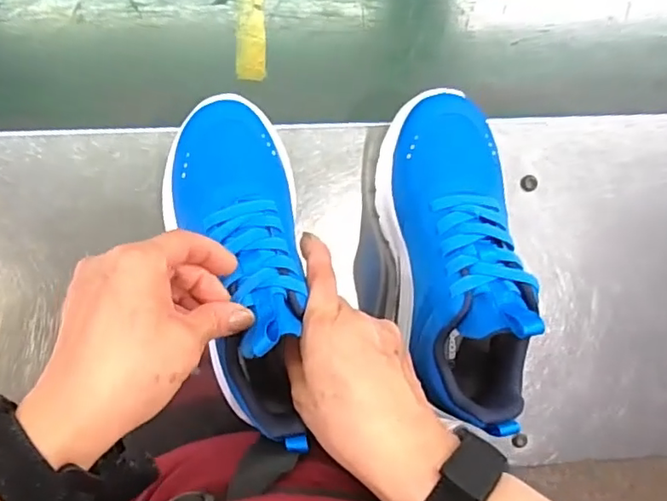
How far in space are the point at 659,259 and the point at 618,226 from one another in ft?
0.14

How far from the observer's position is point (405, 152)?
38.3 cm

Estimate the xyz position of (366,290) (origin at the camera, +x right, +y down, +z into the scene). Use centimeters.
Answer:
(2.4, 3.3, 46.6)

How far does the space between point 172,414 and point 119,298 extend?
20.2 cm

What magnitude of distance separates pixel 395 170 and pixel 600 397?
0.25 metres

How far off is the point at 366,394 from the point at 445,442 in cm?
4.4

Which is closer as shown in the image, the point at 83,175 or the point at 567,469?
the point at 83,175

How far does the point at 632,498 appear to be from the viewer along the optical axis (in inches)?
53.64

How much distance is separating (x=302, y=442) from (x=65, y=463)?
0.14m

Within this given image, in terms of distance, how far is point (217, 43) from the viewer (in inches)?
16.73

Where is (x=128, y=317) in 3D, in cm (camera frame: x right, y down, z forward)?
(-9.1, 2.9, 23.8)

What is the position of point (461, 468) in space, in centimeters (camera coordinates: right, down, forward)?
(5.7, 10.1, 27.2)

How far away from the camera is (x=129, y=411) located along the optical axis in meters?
0.23

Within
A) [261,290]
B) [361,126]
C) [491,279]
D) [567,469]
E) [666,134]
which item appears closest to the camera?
[261,290]

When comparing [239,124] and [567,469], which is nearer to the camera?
[239,124]

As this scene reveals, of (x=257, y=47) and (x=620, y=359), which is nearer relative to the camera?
(x=257, y=47)

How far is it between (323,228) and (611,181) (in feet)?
0.74

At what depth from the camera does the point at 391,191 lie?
39.8 cm

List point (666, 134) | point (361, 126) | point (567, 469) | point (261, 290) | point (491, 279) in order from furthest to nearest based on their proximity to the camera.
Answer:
point (567, 469) > point (666, 134) > point (361, 126) > point (491, 279) > point (261, 290)

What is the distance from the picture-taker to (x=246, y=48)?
0.42 metres

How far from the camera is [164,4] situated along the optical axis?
1.358 ft

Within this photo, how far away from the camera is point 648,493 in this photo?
136.2 cm

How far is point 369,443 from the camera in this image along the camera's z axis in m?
0.28
